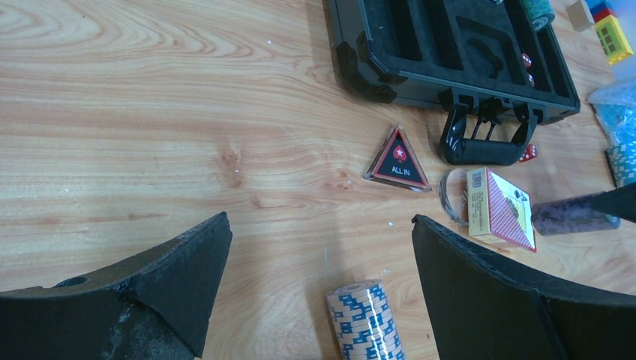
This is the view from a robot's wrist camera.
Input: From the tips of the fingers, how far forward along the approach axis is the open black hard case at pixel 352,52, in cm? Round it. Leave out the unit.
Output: 17
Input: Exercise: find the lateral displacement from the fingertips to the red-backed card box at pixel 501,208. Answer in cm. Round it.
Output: right 17
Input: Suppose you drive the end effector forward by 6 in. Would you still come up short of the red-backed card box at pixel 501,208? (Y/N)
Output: N
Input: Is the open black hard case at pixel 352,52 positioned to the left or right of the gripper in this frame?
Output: right
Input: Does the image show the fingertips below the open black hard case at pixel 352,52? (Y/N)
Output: Y
